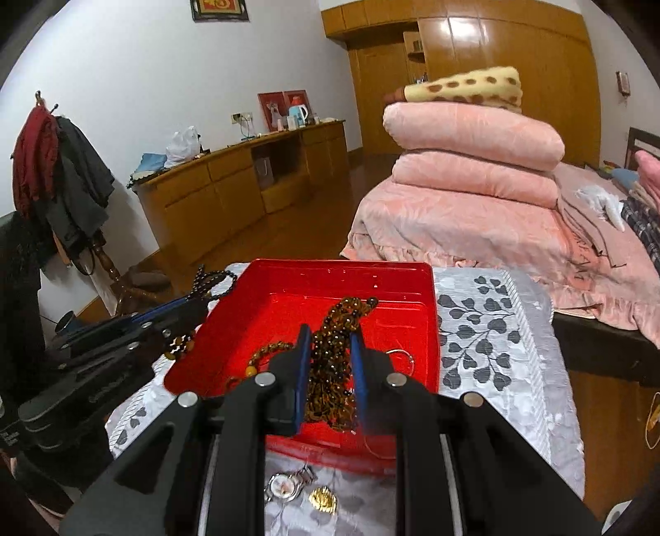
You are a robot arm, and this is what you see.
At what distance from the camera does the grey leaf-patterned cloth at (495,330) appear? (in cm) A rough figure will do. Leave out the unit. 26
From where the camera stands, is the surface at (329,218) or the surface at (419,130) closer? surface at (419,130)
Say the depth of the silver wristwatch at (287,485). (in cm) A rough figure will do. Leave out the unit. 16
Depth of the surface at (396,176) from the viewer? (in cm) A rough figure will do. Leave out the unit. 87
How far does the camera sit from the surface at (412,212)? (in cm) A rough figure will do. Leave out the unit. 71
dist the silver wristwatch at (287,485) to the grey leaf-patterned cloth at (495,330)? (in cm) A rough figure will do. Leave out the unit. 29
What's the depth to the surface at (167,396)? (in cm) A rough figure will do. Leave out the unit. 25
